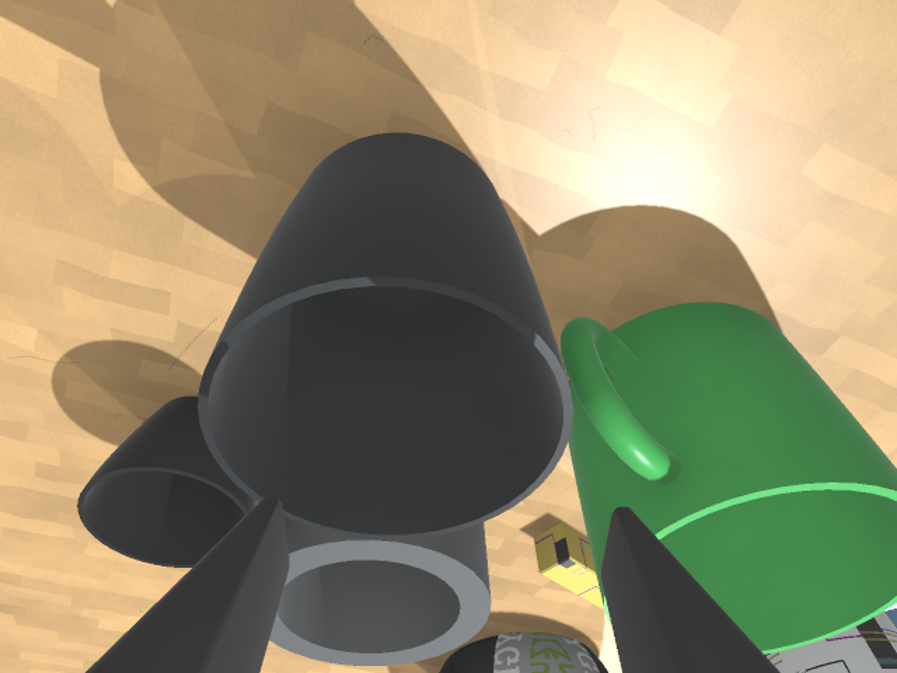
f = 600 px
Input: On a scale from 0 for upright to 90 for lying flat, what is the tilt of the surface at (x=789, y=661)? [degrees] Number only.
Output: 3
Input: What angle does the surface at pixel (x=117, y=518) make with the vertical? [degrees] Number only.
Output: 10
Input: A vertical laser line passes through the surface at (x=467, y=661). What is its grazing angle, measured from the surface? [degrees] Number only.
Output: 22
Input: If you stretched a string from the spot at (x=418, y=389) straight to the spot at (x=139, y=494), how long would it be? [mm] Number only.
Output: 129
